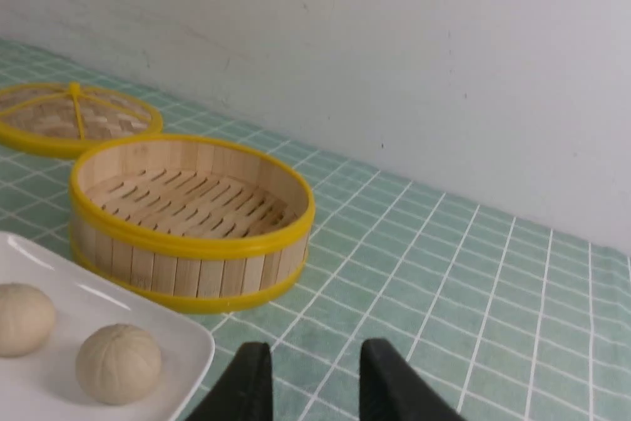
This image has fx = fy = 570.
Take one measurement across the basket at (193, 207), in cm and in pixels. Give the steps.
Actual size ≈ 20.3 cm
Opposite edges: (71, 203), (307, 244)
Apparent size = √((307 − 71)² + (244 − 203)²) = 240 px
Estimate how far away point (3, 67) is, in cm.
91.9
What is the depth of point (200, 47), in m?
0.879
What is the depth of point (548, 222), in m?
0.754
